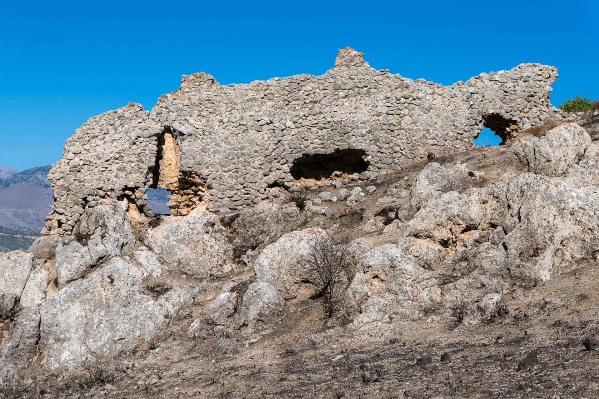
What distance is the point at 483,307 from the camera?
880 centimetres

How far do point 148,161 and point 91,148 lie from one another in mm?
1475

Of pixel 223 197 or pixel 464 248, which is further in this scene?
pixel 223 197

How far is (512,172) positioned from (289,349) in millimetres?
6265

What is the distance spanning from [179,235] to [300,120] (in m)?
4.52

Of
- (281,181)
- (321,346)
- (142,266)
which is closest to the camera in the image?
(321,346)

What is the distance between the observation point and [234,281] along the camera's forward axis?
12.2 metres

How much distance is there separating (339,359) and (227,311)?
323cm

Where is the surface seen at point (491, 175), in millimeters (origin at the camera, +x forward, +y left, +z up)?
(12773, -4081, 518)

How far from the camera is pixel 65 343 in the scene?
11.9 m

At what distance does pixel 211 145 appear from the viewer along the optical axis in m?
15.6

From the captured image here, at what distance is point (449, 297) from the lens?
31.6 feet

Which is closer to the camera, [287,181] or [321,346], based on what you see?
[321,346]

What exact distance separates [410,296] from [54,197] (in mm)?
9551

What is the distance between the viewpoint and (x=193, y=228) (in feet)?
46.6

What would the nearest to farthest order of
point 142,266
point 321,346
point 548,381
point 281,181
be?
point 548,381, point 321,346, point 142,266, point 281,181

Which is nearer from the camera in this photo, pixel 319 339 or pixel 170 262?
pixel 319 339

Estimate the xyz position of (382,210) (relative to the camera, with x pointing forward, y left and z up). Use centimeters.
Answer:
(1302, -180, -24)

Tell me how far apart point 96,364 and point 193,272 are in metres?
3.19

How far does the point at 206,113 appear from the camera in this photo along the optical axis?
629 inches

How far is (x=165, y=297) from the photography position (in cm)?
1244

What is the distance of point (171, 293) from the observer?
1255 cm

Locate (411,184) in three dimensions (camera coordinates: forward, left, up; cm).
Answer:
(1417, -264, 34)
